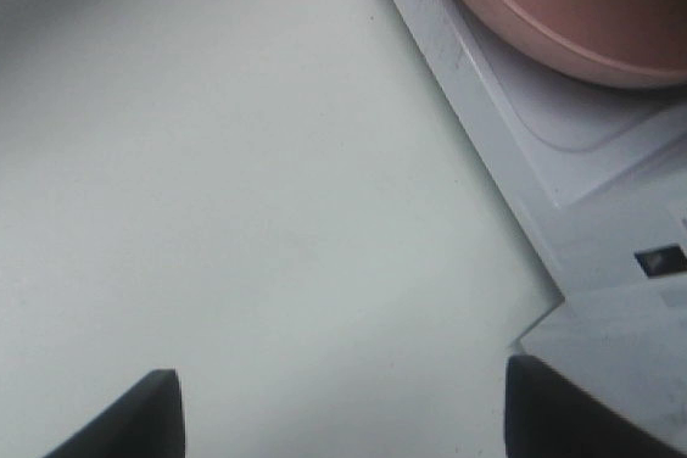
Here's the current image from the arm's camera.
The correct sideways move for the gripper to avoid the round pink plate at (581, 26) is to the left.
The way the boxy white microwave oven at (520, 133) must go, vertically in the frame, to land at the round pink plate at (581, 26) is up.
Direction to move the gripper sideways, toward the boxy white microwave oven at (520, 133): right.
